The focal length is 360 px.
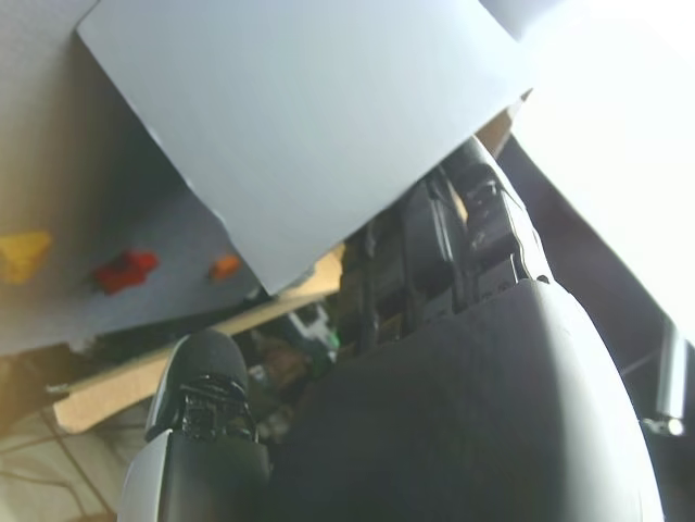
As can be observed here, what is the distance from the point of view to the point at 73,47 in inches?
6.67

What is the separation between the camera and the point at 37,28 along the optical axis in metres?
0.153

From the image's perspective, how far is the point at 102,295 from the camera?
410mm

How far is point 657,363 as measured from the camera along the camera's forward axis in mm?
471

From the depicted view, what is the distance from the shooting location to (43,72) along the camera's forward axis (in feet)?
0.560

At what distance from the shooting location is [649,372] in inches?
18.71
